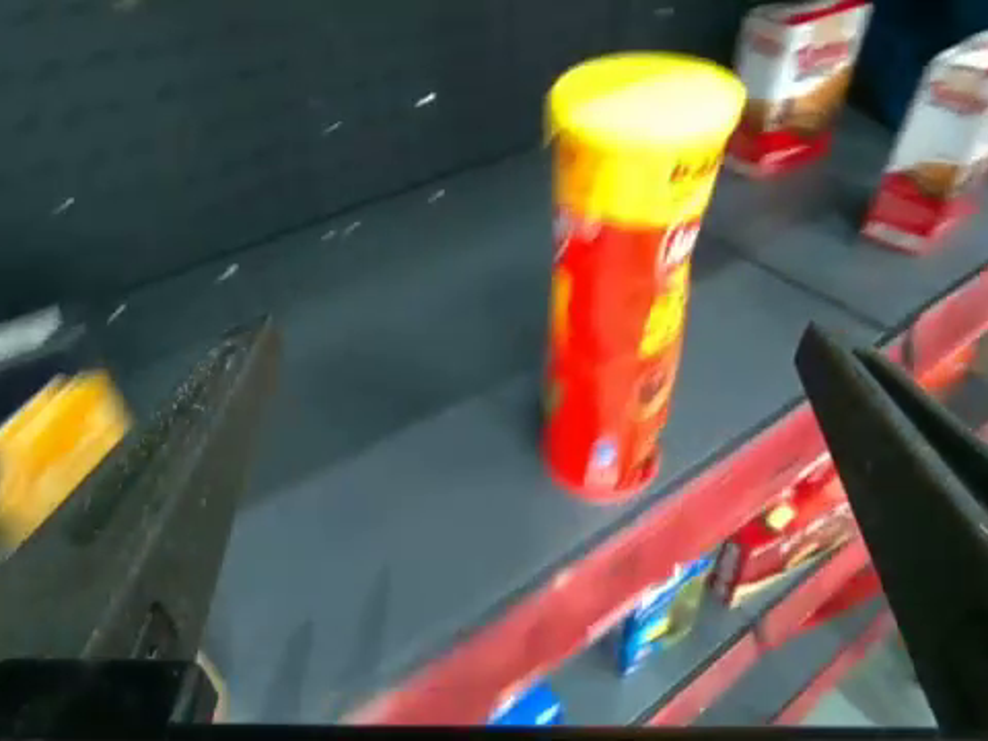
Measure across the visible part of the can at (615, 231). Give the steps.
True span ≈ 20.5 cm
Edges: (557, 479), (657, 54)
Apparent span = sqrt((657 - 557)^2 + (479 - 54)^2) = 437 px
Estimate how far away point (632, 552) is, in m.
0.343
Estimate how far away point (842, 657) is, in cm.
109.3
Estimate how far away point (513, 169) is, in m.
0.558
